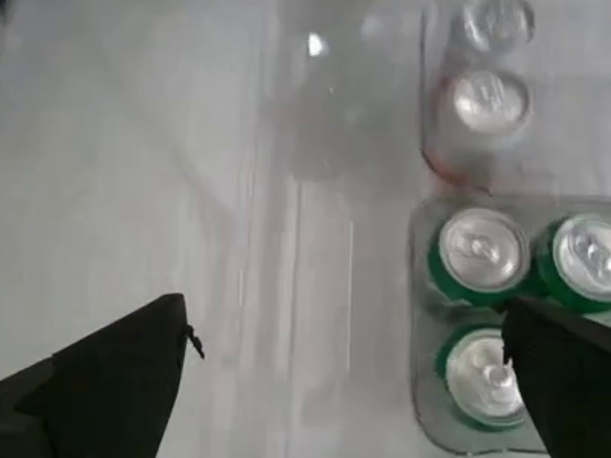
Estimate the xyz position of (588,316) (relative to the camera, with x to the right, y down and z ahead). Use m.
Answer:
(0.185, 0.058, 0.327)

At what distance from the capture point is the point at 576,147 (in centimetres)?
45.4

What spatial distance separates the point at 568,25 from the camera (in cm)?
48.9

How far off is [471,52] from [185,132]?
0.900ft

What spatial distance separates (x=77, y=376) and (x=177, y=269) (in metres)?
0.40

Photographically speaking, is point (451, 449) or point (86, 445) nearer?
point (86, 445)

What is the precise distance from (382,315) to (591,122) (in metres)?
0.26

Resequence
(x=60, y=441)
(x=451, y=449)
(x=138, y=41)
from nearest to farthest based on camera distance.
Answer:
1. (x=60, y=441)
2. (x=451, y=449)
3. (x=138, y=41)

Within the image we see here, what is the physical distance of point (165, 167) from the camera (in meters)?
0.48

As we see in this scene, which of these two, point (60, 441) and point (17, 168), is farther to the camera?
point (17, 168)

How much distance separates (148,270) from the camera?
0.46 m

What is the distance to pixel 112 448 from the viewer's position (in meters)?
0.07

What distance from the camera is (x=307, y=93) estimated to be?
493 mm

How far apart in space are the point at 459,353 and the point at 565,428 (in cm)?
21.6

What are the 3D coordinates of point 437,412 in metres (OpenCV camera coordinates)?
(0.107, 0.149, 0.405)

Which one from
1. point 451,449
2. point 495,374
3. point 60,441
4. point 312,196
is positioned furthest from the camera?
point 312,196

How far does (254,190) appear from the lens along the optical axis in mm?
471

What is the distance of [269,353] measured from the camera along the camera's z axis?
1.416 ft

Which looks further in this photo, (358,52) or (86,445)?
(358,52)

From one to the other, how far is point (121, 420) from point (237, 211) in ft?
1.29

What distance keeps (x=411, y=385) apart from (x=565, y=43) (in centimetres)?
35.8

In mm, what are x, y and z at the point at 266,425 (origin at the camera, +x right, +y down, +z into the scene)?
(-33, 164, 418)

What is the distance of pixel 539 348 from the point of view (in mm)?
91
